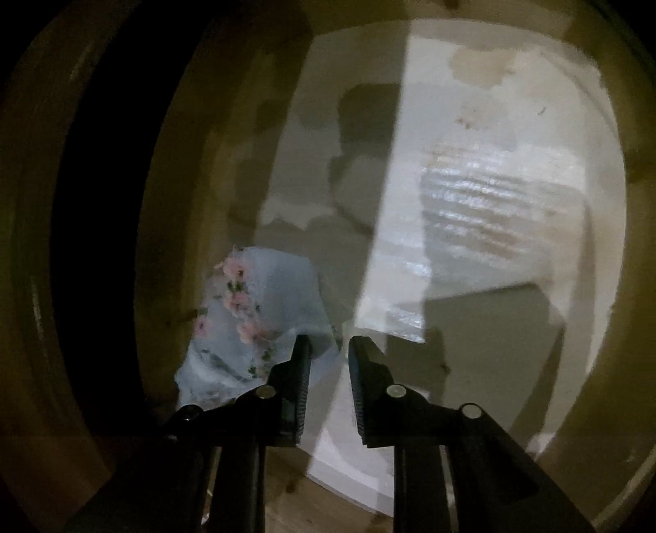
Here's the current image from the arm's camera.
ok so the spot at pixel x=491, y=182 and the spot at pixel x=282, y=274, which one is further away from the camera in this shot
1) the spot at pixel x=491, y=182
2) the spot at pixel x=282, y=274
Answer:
2)
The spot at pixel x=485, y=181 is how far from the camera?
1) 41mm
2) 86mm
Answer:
2)
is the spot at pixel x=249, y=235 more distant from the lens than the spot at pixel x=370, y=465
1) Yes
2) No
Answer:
1)
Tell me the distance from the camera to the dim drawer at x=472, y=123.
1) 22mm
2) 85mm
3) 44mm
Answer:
2)
